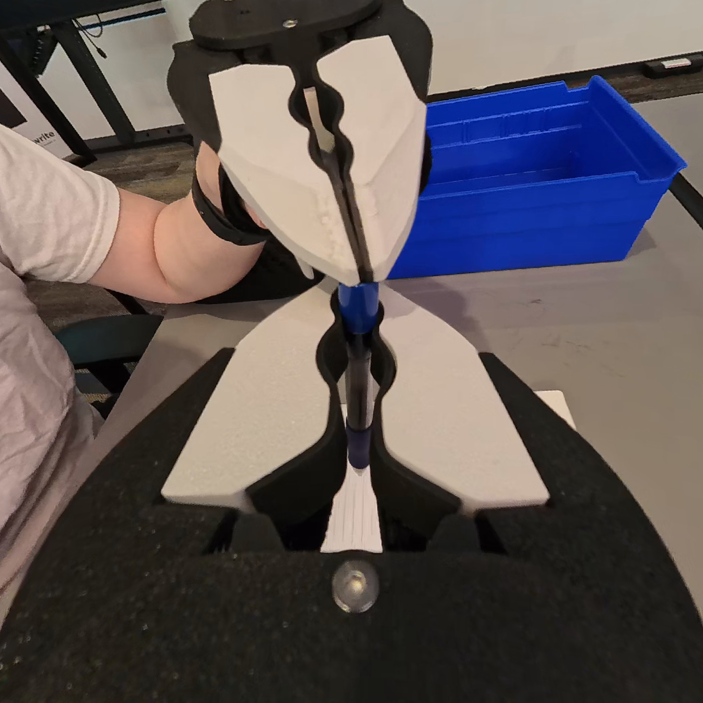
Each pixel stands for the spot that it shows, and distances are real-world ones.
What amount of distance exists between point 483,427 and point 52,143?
0.831 metres

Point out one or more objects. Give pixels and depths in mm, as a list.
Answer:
- grey table (597, 329): 328 mm
- white lined notepad (353, 519): 276 mm
- blue plastic bin (545, 204): 316 mm

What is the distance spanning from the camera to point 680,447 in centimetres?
26.2

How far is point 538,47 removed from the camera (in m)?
2.164

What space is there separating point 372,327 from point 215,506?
63 millimetres

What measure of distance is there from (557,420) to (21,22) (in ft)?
6.556

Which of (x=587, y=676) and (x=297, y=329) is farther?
(x=297, y=329)

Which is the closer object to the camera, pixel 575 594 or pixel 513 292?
pixel 575 594

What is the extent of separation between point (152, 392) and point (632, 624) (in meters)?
0.402

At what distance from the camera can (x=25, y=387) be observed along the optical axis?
13.73 inches

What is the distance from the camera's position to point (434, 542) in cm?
5.9

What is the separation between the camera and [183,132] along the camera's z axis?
159.1 cm

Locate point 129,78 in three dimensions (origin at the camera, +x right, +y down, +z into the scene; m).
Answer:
(-1.515, -1.889, 2.508)

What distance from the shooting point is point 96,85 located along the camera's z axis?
146.0 cm

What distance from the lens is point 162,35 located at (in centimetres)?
229.6

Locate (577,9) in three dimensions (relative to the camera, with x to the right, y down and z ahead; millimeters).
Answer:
(1298, -1973, 2009)

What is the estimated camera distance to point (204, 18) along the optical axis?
0.133 metres

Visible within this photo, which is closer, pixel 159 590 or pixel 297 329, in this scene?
pixel 159 590
